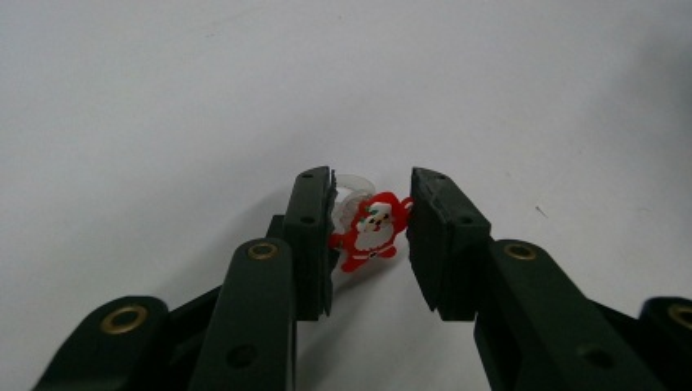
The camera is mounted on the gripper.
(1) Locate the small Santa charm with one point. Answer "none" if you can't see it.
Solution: (371,233)
